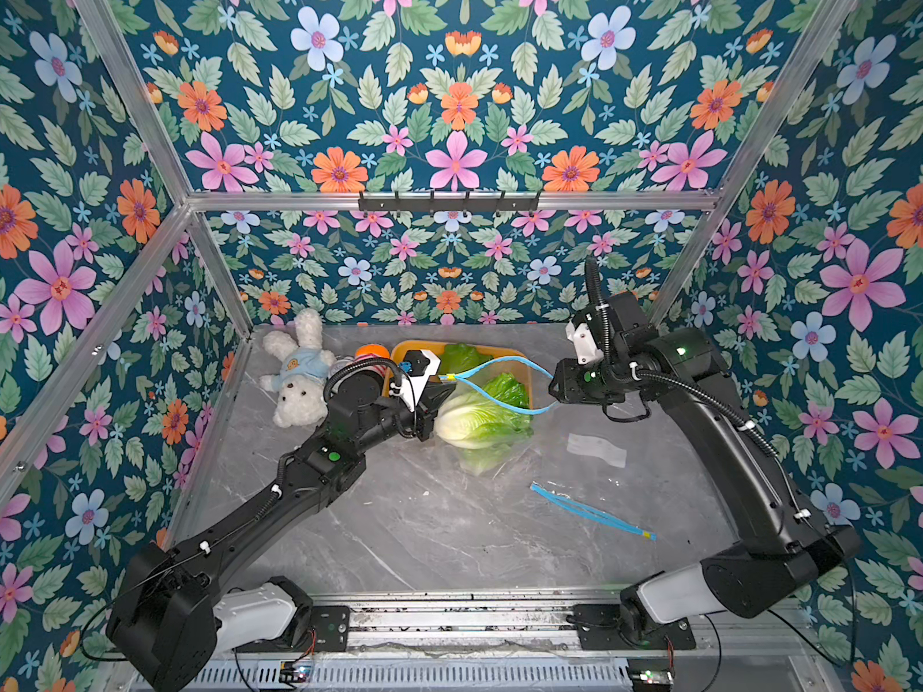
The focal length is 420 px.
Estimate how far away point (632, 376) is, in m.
0.48
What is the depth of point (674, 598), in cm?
58.2
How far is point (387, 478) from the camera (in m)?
0.94
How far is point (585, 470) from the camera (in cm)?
95.2
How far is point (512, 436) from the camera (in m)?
0.72
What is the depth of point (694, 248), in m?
1.03
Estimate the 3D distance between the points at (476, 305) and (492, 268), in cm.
13.2
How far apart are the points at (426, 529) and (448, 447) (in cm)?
20.4
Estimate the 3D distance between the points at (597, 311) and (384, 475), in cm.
59.9
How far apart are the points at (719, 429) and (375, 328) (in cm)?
93.2
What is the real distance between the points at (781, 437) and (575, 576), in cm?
48.6
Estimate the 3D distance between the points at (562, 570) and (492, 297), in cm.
70.2
